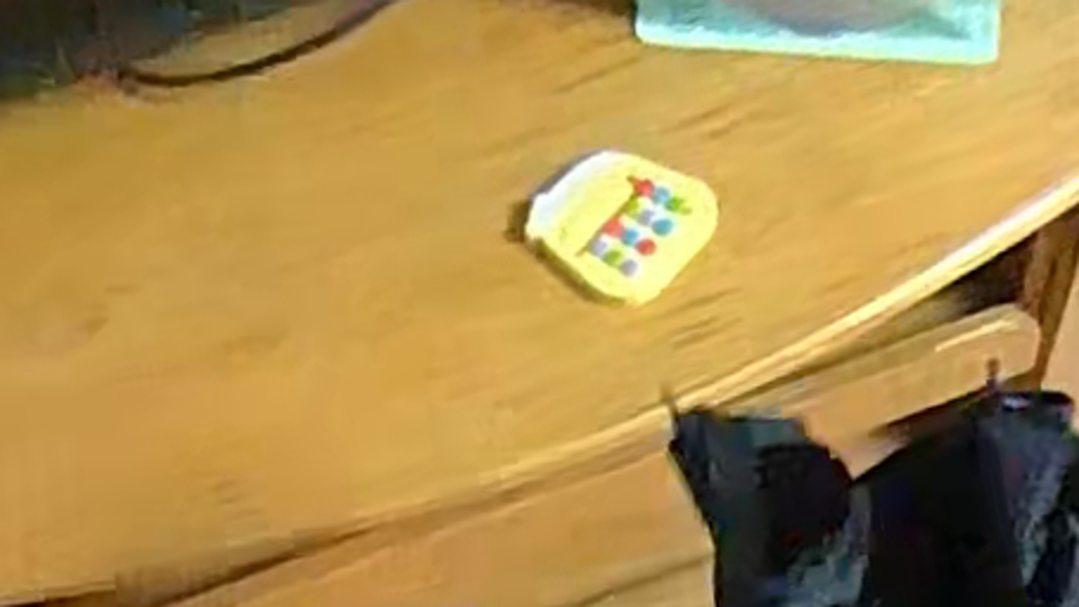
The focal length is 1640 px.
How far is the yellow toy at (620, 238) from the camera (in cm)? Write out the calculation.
Edges: (562, 171), (686, 273)
Real size ≈ 8.0 cm
Size in the image = √((686 - 562)² + (273 - 171)²) = 161 px
Distance from the camera = focal length × real size / size in the image = 1640 × 8.0 / 161 = 81.5 cm
